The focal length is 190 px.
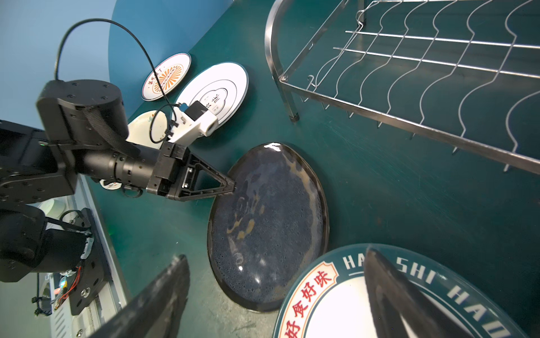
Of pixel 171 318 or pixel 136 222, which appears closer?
pixel 171 318

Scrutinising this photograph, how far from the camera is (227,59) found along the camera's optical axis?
20.03 inches

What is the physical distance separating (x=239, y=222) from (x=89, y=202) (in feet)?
1.347

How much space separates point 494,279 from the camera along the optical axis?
0.541 ft

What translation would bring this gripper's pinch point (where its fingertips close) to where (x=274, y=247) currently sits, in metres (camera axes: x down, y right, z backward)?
(0.057, 0.005, -0.149)

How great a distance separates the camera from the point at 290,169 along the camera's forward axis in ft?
0.915

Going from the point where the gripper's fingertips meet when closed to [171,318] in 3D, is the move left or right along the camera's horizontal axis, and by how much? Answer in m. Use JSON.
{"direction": "left", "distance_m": 0.042}

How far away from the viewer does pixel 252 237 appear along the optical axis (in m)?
0.260

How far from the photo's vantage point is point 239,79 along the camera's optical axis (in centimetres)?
42.0

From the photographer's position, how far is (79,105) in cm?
20.3

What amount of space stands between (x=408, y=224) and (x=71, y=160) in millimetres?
409

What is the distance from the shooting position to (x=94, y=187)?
46.8 cm

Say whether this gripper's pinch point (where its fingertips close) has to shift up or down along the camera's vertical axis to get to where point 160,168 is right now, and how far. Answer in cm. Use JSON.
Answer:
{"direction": "up", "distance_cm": 3.8}

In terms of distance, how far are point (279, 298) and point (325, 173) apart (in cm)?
15.3

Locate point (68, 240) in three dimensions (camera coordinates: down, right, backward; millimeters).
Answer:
(135, -355, -333)

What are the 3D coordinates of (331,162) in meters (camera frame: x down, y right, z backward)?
(0.006, 0.086, -0.268)

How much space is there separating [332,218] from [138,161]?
0.260 metres

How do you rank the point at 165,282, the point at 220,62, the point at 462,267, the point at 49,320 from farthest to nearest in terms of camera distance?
the point at 220,62
the point at 49,320
the point at 462,267
the point at 165,282

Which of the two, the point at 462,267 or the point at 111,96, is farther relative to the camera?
the point at 111,96

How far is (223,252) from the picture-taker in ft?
0.864

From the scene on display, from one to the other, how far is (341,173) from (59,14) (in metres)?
0.683

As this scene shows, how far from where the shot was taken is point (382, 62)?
307 millimetres

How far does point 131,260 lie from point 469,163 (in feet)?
1.624

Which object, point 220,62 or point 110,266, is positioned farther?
point 220,62

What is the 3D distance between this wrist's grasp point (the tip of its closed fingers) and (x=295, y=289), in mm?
131

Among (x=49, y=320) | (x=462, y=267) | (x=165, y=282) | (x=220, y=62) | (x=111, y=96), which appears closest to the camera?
(x=165, y=282)

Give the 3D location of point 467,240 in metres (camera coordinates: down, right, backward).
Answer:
(0.075, 0.189, -0.182)
